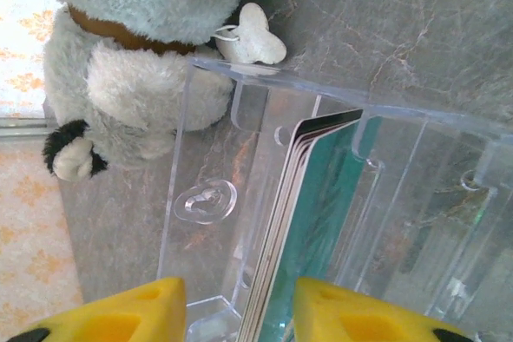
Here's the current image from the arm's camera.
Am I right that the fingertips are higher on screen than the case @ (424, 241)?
Nope.

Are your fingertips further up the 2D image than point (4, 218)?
Nope.

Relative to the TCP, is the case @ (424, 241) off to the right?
yep

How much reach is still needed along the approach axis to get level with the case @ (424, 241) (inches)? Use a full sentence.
The forward distance from the fingertips along the gripper's pointing direction to the case @ (424, 241) is 2.0 in.

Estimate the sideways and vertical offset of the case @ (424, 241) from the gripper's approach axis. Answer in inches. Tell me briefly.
Move 3.2 in right and 0.9 in down.

